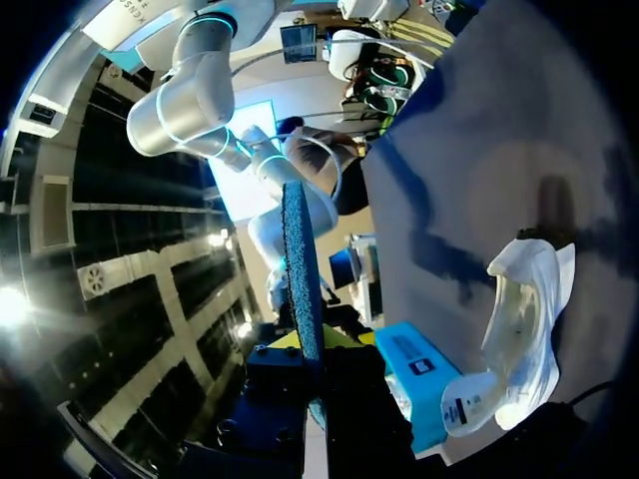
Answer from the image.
Input: From where this photo was taken, how far away is the spot at pixel (310, 103), in meters?
Output: 1.8 m
Input: distance the spot at pixel (422, 197) and the spot at pixel (149, 251)
I need it in meters.
Output: 4.8 m
Input: Taking 0.68 m as the threshold, is the spot at pixel (422, 197) beyond it from the camera? (yes/no)
Output: no
Input: What's the depth to the spot at pixel (170, 133), in meters?
Output: 0.2 m
Input: Tell me the distance between the camera and the spot at pixel (149, 215). I need it in meters.
Output: 3.5 m
Input: Is the spot at pixel (381, 141) less than 0.9 m out from the lens? (yes/no)
Output: yes
